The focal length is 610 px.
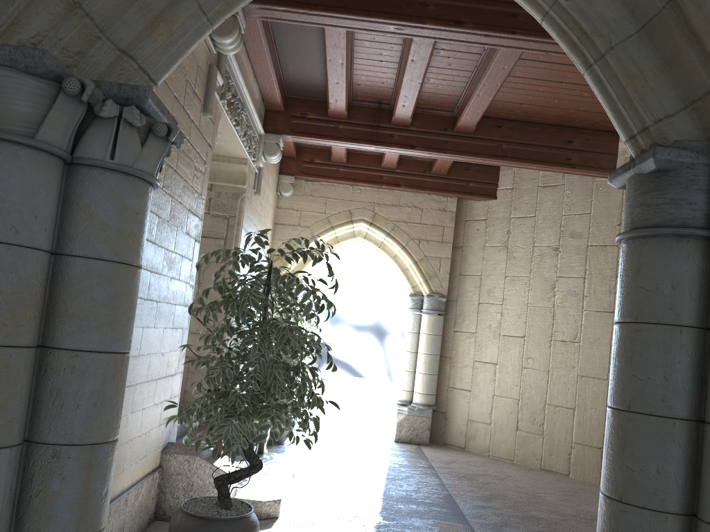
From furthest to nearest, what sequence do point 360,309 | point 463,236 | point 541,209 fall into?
point 360,309
point 463,236
point 541,209

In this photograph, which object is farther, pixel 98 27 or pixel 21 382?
pixel 98 27

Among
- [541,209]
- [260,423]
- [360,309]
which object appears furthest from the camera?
[360,309]

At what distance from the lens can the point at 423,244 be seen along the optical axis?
23.9 feet

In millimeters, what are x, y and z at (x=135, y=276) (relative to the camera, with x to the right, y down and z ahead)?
(-585, -49, 1636)

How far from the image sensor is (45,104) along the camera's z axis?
1446 mm

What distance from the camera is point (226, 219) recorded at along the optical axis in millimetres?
5189

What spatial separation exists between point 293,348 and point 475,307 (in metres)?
4.76

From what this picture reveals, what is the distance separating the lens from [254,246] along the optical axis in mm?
5972

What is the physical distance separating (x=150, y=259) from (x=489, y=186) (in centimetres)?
507

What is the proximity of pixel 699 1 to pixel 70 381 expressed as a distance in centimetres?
177

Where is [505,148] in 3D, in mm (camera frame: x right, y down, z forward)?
(1397, -1360, 5716)

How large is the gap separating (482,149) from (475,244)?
179 centimetres

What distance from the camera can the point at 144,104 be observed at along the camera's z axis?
1.57 meters

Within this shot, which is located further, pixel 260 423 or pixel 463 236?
pixel 463 236

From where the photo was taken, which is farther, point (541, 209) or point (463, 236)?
point (463, 236)

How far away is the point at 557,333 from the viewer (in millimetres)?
6464

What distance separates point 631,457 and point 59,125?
64.3 inches

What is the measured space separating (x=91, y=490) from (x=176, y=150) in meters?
2.04

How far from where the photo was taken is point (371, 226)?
7.27 meters

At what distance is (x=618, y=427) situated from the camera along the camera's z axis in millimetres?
1615

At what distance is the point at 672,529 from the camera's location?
151 cm

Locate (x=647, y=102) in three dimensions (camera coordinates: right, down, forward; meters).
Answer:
(0.76, -0.50, 1.60)
